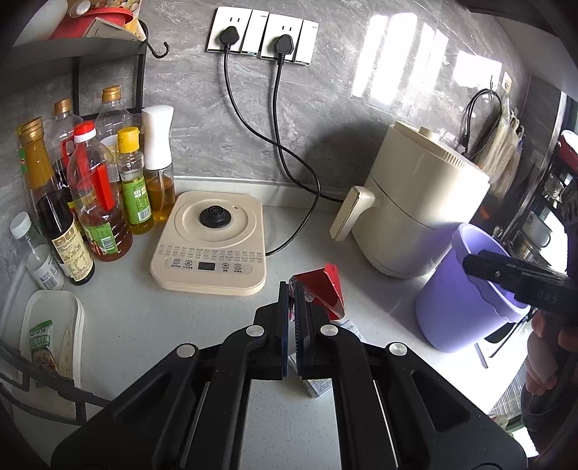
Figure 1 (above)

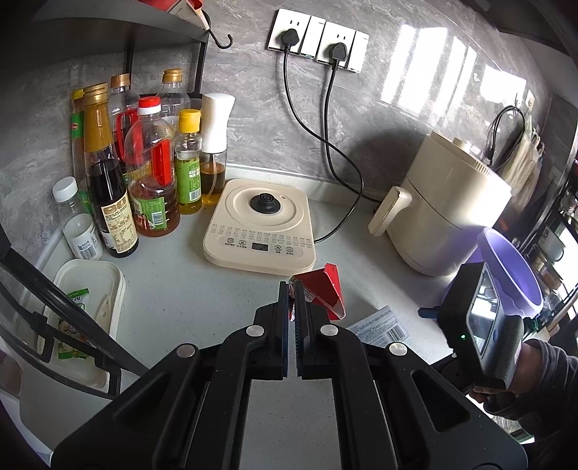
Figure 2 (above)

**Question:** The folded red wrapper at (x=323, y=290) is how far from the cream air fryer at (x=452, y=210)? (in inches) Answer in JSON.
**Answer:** {"value_in": 12.6}

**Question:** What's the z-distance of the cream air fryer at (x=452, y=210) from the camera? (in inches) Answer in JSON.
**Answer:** {"value_in": 12.0}

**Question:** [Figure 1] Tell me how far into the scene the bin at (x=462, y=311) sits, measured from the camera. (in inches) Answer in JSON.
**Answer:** {"value_in": 8.9}

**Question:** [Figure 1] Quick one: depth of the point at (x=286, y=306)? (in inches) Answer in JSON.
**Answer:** {"value_in": 4.0}

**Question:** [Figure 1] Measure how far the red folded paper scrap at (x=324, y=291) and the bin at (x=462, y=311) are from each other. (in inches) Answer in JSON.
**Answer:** {"value_in": 10.1}

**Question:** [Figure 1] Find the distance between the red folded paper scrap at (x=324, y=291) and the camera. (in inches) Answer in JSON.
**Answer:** {"value_in": 5.2}

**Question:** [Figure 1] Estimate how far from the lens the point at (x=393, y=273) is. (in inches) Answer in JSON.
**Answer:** {"value_in": 14.9}

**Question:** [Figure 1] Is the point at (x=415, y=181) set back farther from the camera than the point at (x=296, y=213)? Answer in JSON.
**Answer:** {"value": false}

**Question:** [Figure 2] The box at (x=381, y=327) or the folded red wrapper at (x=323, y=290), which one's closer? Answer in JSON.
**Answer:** {"value": "folded red wrapper"}

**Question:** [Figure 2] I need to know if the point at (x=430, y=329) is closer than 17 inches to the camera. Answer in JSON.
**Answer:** {"value": true}

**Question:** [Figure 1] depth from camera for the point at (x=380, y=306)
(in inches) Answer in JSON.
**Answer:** {"value_in": 13.3}

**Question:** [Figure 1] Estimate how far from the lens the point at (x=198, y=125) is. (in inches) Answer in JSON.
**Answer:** {"value_in": 13.8}

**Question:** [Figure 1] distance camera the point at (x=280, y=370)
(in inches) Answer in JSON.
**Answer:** {"value_in": 2.6}

